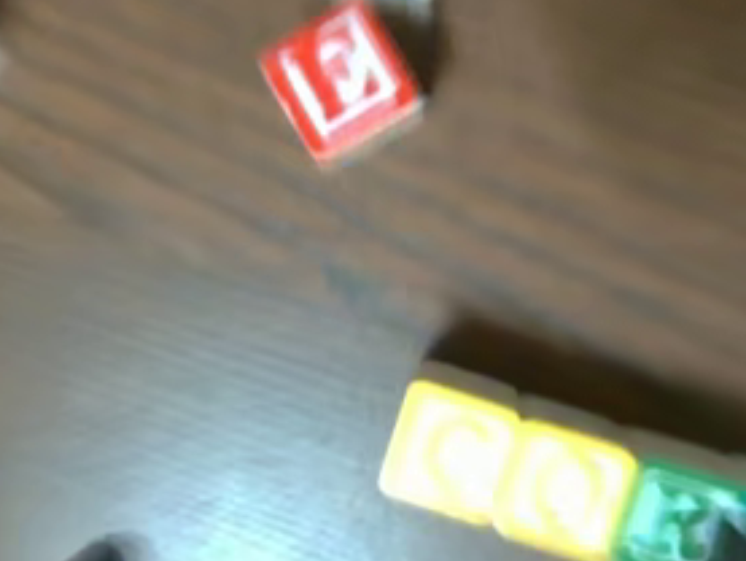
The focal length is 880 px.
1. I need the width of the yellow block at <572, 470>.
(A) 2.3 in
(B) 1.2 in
B
